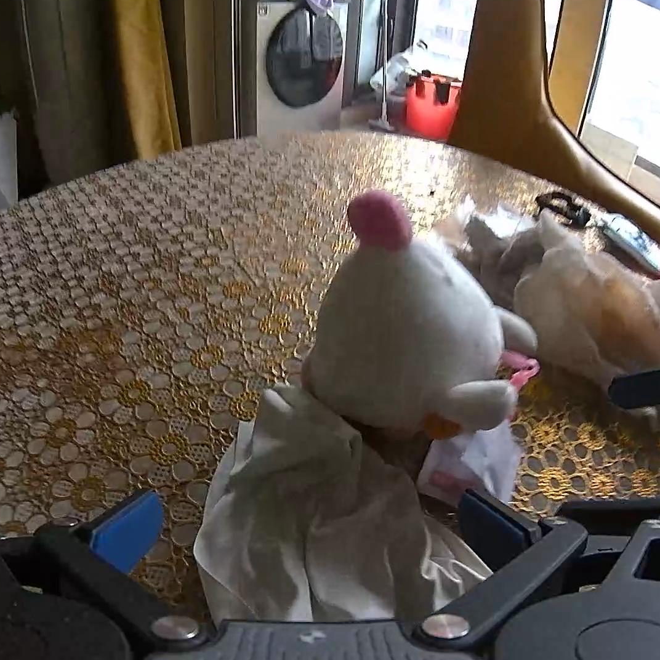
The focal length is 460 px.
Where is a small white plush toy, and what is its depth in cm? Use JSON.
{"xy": [409, 345], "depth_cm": 18.1}
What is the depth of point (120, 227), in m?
0.362
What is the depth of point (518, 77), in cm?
61.9
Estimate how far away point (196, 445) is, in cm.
22.2
